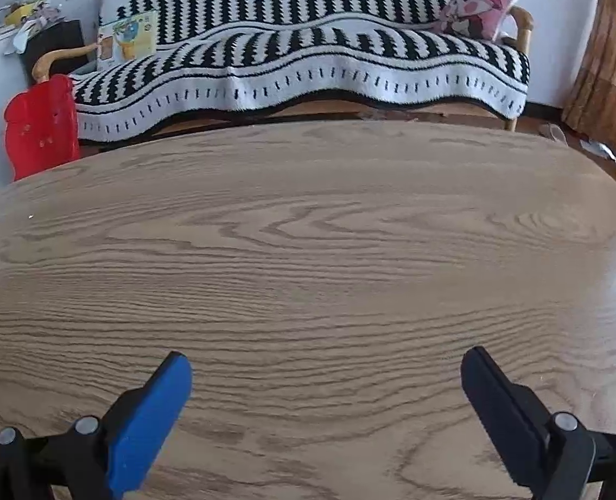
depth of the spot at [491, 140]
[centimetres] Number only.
37.0
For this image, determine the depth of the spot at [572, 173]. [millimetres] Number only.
319
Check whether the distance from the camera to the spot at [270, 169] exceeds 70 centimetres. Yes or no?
No.
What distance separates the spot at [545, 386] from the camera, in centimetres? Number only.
15.1
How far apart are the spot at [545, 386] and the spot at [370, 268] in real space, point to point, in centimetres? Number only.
14.3
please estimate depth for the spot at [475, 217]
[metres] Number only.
0.263
